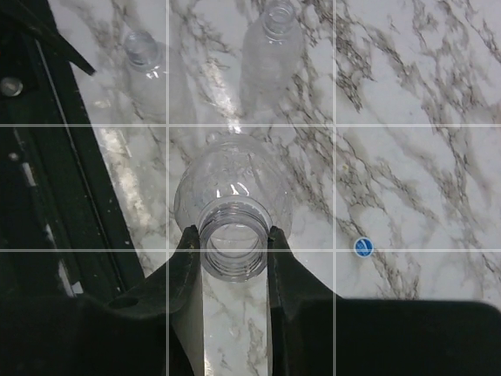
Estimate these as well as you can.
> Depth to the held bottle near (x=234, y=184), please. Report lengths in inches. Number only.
6.6
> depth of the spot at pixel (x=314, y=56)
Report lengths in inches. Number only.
20.5
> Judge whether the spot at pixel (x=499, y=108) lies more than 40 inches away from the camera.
No
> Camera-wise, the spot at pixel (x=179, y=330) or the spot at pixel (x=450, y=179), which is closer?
spot at pixel (x=179, y=330)
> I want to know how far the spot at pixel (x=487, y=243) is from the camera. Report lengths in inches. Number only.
19.8
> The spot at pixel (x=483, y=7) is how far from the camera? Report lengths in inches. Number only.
21.4
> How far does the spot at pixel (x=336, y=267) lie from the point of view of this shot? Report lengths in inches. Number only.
19.2
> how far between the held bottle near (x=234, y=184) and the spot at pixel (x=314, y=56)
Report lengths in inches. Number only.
16.5
